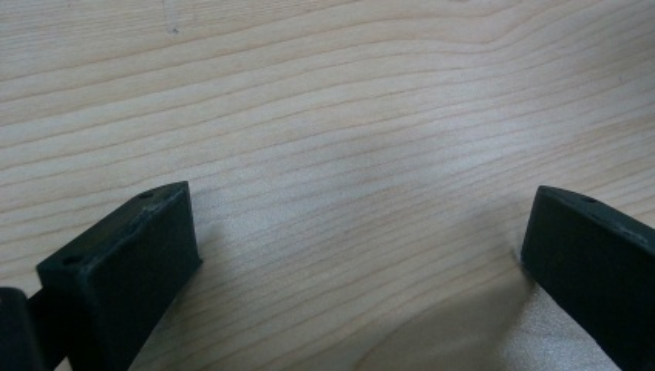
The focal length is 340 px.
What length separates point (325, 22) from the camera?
0.162 m

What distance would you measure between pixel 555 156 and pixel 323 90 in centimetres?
10.5

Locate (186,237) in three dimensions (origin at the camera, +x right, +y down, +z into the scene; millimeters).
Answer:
(-37, 13, 87)

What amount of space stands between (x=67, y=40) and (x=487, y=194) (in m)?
0.197

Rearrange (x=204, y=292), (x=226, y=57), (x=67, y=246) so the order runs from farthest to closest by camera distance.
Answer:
(x=226, y=57)
(x=204, y=292)
(x=67, y=246)

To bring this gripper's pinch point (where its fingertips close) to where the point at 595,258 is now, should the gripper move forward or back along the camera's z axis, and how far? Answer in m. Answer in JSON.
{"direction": "back", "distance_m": 0.039}

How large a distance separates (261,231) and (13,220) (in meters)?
0.090

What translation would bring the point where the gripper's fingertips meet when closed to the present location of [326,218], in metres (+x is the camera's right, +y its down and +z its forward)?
(-0.010, 0.005, 0.017)

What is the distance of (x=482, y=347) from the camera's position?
120 mm

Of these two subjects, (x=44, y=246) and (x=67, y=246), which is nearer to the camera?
(x=67, y=246)

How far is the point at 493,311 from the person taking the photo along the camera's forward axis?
0.123 metres

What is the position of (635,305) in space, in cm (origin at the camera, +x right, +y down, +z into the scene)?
(6.2, 2.4, 6.7)

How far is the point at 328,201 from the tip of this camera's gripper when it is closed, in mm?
21

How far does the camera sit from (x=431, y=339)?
0.392 feet

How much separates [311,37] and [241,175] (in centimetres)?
7.5

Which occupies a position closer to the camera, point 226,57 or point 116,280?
point 116,280

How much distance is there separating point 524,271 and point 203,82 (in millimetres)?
153

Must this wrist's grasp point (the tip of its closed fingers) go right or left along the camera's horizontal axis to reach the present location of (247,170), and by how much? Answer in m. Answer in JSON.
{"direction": "left", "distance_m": 0.042}

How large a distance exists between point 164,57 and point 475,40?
14.7cm

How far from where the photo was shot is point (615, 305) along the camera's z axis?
0.071 m

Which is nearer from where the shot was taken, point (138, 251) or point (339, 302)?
point (138, 251)

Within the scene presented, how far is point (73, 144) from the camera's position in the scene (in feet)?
0.439

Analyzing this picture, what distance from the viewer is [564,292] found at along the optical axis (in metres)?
0.085

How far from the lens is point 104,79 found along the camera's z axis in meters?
0.145

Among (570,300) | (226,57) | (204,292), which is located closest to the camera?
(570,300)

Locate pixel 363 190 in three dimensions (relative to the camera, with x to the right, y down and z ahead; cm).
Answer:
(1.4, 0.2, 13.5)

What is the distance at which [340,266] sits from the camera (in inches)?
4.93
